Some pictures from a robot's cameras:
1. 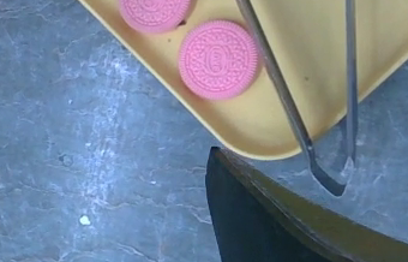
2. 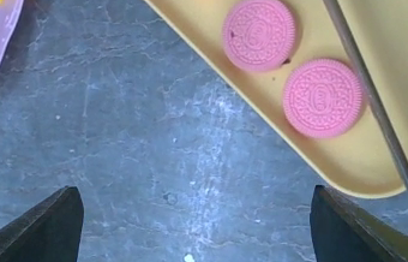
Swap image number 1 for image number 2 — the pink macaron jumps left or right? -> Right.
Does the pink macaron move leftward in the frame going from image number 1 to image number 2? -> No.
